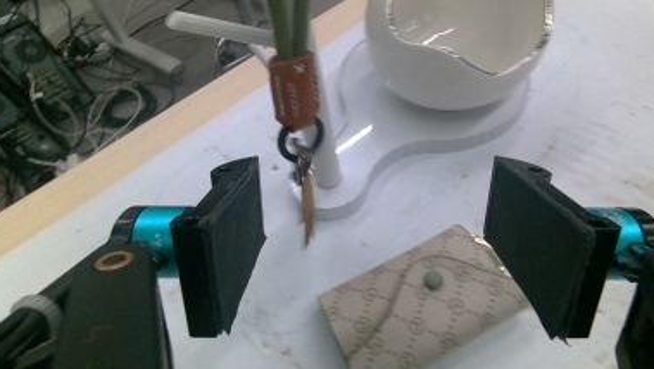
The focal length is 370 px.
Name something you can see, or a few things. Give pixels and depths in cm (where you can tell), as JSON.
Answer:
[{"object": "flat white stand", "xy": [416, 123], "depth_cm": 29.9}, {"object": "small brass key", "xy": [309, 209]}, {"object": "round snap stud", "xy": [433, 280], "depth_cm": 20.4}]

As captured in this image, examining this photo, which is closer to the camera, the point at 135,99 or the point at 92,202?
the point at 92,202

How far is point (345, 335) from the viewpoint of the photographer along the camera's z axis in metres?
0.201

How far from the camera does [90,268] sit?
0.220 ft

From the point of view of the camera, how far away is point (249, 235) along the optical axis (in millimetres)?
96

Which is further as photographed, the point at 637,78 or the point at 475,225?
the point at 637,78

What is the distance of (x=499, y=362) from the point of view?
20.6 centimetres

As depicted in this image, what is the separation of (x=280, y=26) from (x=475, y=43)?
228 mm

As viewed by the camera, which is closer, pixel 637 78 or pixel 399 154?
pixel 399 154

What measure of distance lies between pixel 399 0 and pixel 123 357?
0.301 m

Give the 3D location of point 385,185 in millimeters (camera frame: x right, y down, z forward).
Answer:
(45, 1, 285)

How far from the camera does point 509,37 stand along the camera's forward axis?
0.286 meters

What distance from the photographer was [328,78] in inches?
13.88

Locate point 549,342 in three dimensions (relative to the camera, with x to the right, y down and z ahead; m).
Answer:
(0.127, 0.090, 0.208)

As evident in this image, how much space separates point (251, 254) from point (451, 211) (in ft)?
0.654

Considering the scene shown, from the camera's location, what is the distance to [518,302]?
0.201 meters

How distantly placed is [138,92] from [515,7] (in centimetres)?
135.4

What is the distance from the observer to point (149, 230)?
82 millimetres
